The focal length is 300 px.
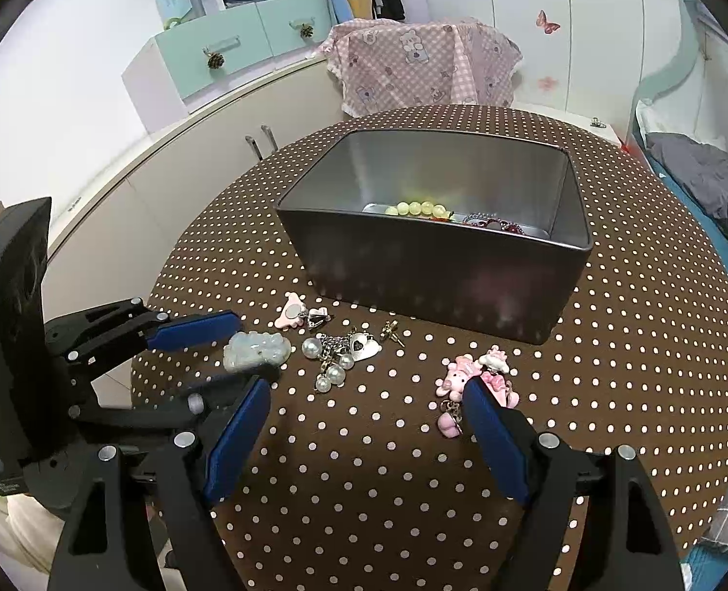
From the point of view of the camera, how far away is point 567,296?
10.5 centimetres

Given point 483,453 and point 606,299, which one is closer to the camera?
point 483,453

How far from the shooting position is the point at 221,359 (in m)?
0.169

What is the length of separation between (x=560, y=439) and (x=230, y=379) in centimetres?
13.2

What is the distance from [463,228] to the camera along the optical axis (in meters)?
0.101

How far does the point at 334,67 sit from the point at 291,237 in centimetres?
103.0

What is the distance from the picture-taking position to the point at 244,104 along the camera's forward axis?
2.141 ft

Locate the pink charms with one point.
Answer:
(458, 379)

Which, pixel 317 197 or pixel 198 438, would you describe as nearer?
pixel 198 438

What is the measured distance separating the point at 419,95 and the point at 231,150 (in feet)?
2.047

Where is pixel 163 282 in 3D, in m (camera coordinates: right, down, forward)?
(-0.187, -0.013, 0.235)

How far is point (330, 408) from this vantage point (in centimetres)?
13.8

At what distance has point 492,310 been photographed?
5.08 inches

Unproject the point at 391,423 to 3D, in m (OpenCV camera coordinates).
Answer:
(0.013, 0.058, 0.128)

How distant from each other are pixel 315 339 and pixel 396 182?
12.3cm

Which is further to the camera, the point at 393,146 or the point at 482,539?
the point at 393,146

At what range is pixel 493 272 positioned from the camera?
0.111m

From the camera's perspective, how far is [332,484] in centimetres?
11.4
